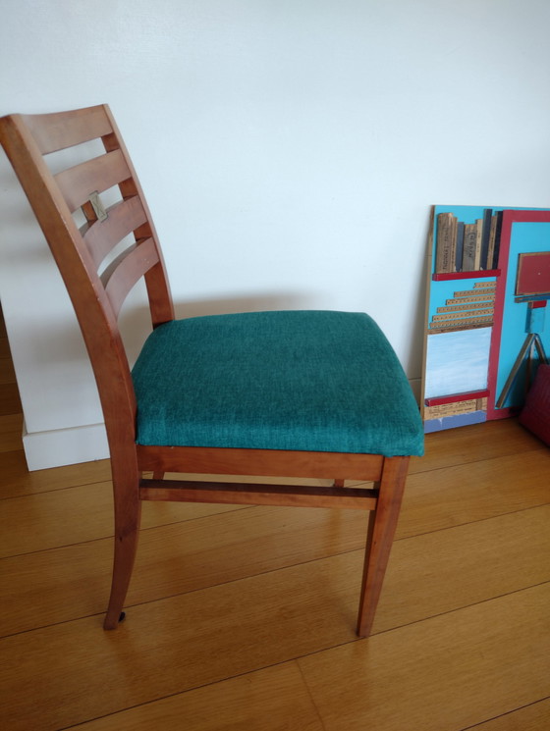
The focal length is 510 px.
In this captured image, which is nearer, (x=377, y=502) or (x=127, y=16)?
(x=377, y=502)

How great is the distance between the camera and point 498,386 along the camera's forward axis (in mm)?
1542

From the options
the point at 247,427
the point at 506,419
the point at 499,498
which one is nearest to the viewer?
the point at 247,427

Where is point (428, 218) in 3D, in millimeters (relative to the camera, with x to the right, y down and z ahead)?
(413, -396, 1370)

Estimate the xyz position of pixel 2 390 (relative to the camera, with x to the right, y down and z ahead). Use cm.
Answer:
(-90, 8, 167)

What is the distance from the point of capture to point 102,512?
46.6 inches

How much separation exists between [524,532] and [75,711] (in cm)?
94

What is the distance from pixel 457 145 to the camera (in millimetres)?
1319

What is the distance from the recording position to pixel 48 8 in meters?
0.97

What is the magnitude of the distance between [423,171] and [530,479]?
838 millimetres

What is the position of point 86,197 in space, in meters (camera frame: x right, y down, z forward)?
(-0.27, -0.24, 0.74)

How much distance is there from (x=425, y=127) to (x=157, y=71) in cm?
66

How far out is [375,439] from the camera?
712 mm

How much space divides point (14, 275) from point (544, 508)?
1.33 m

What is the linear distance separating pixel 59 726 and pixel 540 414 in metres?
1.33

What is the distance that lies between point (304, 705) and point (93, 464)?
813mm

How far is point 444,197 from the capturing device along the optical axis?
4.47 ft

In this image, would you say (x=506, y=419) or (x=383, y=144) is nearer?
(x=383, y=144)

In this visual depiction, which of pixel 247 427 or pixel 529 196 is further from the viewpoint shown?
pixel 529 196

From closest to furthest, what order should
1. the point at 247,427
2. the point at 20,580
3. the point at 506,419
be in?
the point at 247,427
the point at 20,580
the point at 506,419

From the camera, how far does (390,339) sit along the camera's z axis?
4.89 feet

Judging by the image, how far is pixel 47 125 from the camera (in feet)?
2.22

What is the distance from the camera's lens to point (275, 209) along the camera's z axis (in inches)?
49.0
